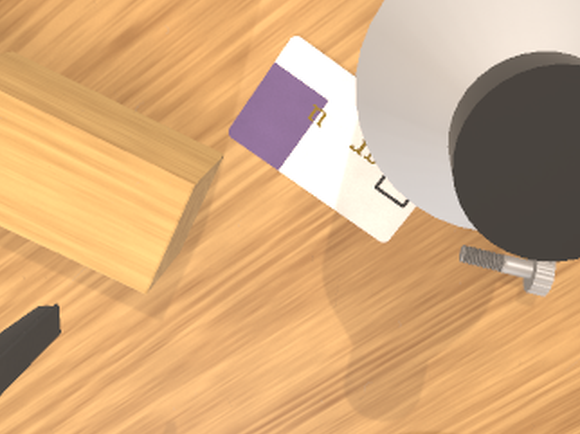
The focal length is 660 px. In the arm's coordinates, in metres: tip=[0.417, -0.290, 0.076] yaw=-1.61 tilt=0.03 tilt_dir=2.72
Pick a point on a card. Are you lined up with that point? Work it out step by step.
Card: at (319, 137)
Spot straight below the gripper: (378, 123)
Offset right in the picture ≈ -0.025 m
Offset up in the picture ≈ -0.007 m
Picture right, in the arm's axes = (cos(yaw), sin(yaw)) = (cos(-1.61), sin(-1.61)) = (-0.039, -0.999)
Picture up, in the arm's axes = (-sin(yaw), cos(yaw)) = (0.999, -0.039)
Move = offset right · picture right + offset up · picture up = -0.025 · (-0.039, -0.999) + (-0.007) · (0.999, -0.039) = (-0.006, 0.025) m
Goal = tip + move = (0.417, -0.290) + (-0.006, 0.025) = (0.411, -0.265) m
Length of the move = √((-0.006)² + 0.025²) = 0.026 m
Lined up (within 0.02 m)? 0.026 ≥ 0.02, so no
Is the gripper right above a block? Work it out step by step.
Block: at (65, 168)
Spot straight below the gripper: (378, 123)
Offset right in the picture ≈ -0.117 m
Offset up in the picture ≈ -0.014 m
Picture right, in the arm's axes = (cos(yaw), sin(yaw)) = (cos(-1.61), sin(-1.61)) = (-0.039, -0.999)
Picture up, in the arm's axes = (-sin(yaw), cos(yaw)) = (0.999, -0.039)
Move = offset right · picture right + offset up · picture up = -0.117 · (-0.039, -0.999) + (-0.014) · (0.999, -0.039) = (-0.009, 0.117) m
Goal = tip + move = (0.417, -0.290) + (-0.009, 0.117) = (0.408, -0.173) m
Length of the move = √((-0.009)² + 0.117²) = 0.117 m
Lined up (within 0.02 m)? 0.117 ≥ 0.02, so no
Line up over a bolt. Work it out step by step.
Bolt: at (514, 265)
Spot straight below the gripper: (378, 123)
Offset right in the picture ≈ 0.061 m
Offset up in the picture ≈ -0.056 m
Picture right, in the arm's axes = (cos(yaw), sin(yaw)) = (cos(-1.61), sin(-1.61)) = (-0.039, -0.999)
Picture up, in the arm's axes = (-sin(yaw), cos(yaw)) = (0.999, -0.039)
Move = offset right · picture right + offset up · picture up = 0.061 · (-0.039, -0.999) + (-0.056) · (0.999, -0.039) = (-0.058, -0.059) m
Goal = tip + move = (0.417, -0.290) + (-0.058, -0.059) = (0.359, -0.349) m
Length of the move = √((-0.058)² + (-0.059)²) = 0.083 m
Already lined up (within 0.02 m)? 0.083 ≥ 0.02, so no
